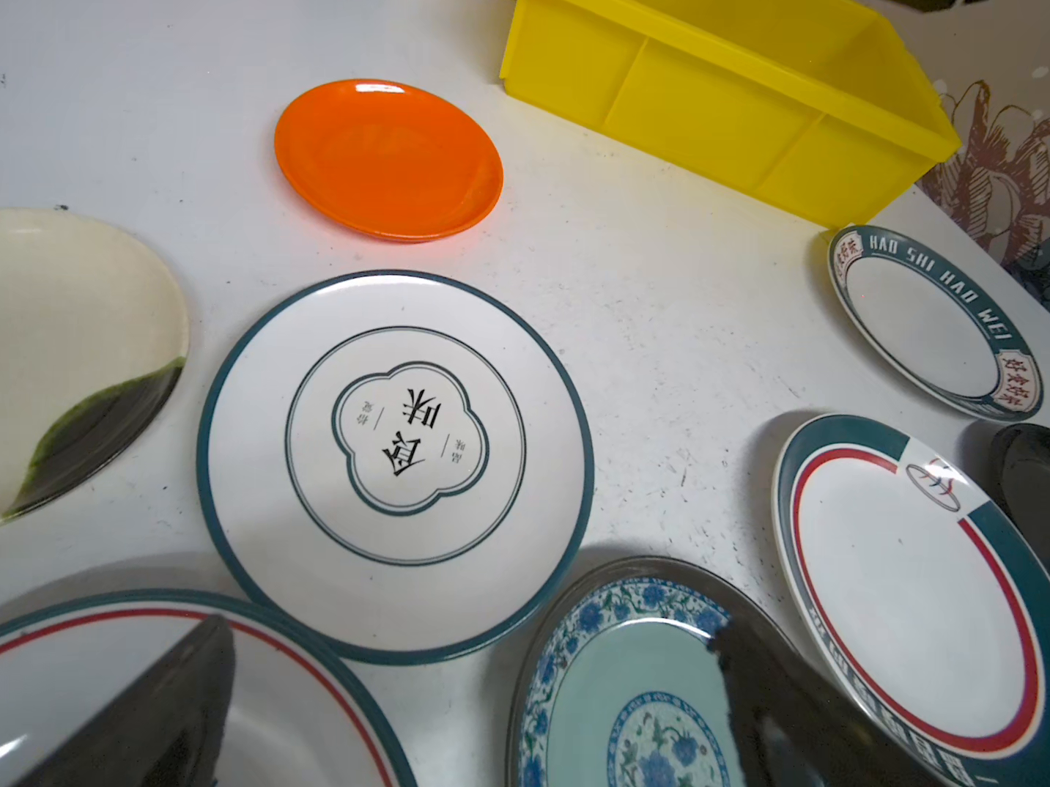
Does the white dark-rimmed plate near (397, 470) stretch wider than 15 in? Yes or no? No
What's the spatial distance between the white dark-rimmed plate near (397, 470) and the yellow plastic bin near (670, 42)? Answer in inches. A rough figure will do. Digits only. 14
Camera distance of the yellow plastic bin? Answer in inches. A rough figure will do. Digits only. 15
